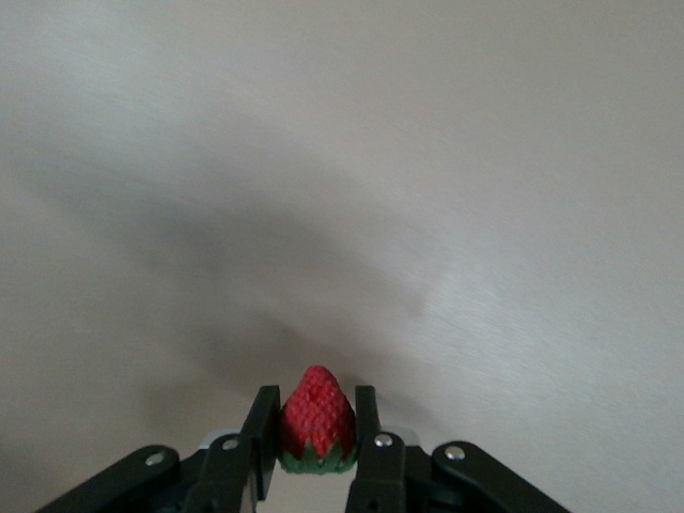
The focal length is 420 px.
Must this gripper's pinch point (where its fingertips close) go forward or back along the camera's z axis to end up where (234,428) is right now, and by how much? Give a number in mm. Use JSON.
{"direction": "forward", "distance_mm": 22}

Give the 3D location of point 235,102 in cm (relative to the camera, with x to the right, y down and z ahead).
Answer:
(-4.9, -7.0, 18.5)

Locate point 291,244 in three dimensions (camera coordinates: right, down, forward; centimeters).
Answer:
(-2.4, -0.6, 18.5)

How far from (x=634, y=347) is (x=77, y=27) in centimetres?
28.9

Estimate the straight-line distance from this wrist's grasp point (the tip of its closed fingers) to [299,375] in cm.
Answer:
2.5

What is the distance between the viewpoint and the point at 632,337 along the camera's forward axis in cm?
18.4

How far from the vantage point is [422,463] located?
0.114 m

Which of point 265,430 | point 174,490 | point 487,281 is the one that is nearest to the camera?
point 174,490

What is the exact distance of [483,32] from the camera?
18.3cm

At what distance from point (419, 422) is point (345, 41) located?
6.85 inches

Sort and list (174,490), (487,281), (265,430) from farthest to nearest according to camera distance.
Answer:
1. (487,281)
2. (265,430)
3. (174,490)

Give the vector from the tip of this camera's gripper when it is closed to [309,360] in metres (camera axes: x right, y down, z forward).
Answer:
(-0.005, -0.014, 0.022)

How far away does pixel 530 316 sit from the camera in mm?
184

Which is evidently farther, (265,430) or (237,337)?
(237,337)

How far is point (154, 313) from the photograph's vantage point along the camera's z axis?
0.186 m

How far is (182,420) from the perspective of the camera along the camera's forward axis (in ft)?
0.613

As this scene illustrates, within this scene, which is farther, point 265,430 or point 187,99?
point 187,99

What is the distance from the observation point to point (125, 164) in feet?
0.609

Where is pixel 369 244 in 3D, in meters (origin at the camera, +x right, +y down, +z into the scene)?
(0.011, -0.006, 0.185)

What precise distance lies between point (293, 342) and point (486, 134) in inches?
5.00

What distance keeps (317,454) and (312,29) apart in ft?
0.567

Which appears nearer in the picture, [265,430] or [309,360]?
[265,430]

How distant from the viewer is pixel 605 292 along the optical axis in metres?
0.184

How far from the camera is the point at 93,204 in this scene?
18.6cm

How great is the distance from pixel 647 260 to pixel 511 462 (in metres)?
0.109

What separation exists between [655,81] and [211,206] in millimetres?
206

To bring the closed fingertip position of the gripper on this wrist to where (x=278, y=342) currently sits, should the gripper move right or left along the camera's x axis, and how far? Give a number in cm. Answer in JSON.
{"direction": "left", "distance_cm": 1.9}
